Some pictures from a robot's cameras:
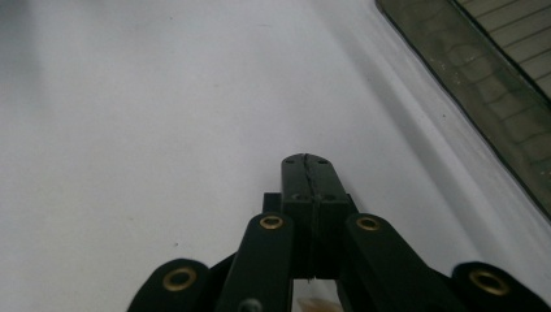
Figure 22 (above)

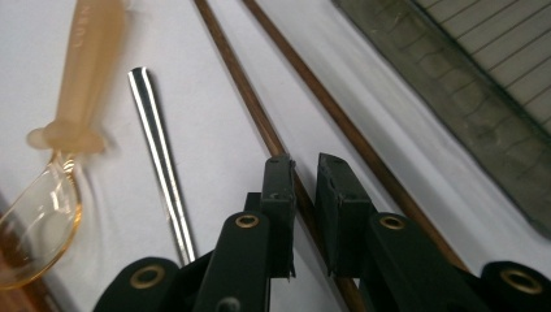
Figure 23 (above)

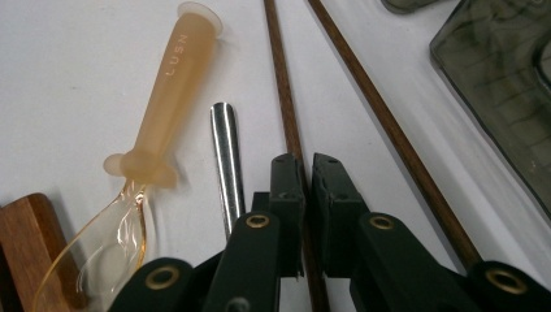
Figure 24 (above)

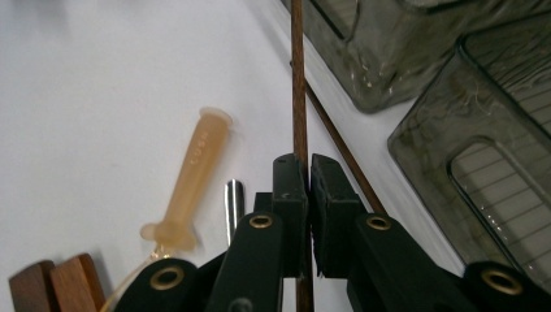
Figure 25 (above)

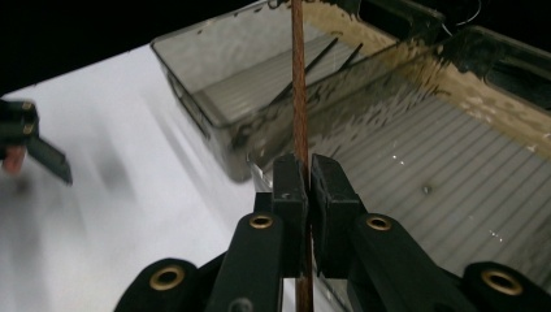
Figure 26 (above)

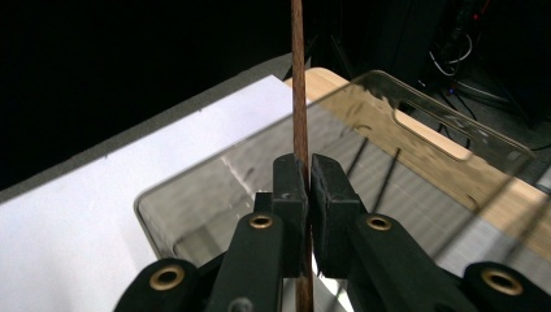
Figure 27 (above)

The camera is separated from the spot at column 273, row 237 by 2.5 inches.
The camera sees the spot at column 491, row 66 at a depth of 54.1 inches.
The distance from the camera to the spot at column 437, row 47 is 50.4 inches.
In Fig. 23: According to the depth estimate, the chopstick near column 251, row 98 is 4.9 inches from the camera.
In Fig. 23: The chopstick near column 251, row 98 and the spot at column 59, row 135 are 3.0 inches apart.
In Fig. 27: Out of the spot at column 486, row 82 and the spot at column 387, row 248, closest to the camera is the spot at column 387, row 248.
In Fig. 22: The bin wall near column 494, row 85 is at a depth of 4.0 inches.
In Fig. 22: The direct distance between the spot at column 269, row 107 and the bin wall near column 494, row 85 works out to 3.4 inches.
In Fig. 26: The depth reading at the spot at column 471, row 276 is 2.2 inches.
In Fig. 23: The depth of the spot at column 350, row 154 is 4.6 inches.
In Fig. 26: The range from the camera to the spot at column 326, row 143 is 9.7 inches.
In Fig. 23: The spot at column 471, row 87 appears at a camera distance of 3.9 inches.
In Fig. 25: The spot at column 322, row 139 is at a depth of 7.0 inches.
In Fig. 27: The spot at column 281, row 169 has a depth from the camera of 3.5 inches.
